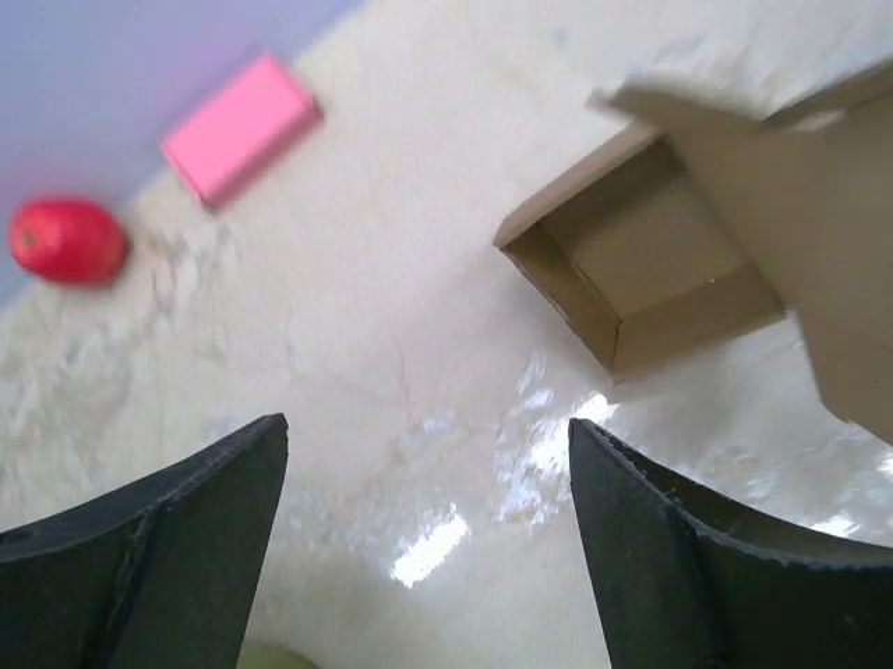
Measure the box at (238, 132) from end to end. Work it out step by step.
Actual size: about 12.9 cm
Opposite edges: (183, 180), (297, 81)
Size in the image = sqrt((297 - 183)^2 + (180 - 81)^2) = 151 px
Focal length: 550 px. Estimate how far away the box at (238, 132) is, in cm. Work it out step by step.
Distance = focal length * actual size / size in the image = 550 * 12.9 / 151 = 47.0 cm
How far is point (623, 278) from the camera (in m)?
0.33
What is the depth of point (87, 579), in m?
0.07
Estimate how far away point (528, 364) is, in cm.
37.6
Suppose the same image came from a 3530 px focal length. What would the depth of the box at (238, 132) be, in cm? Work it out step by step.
Distance = focal length * actual size / size in the image = 3530 * 12.9 / 151 = 301.6 cm
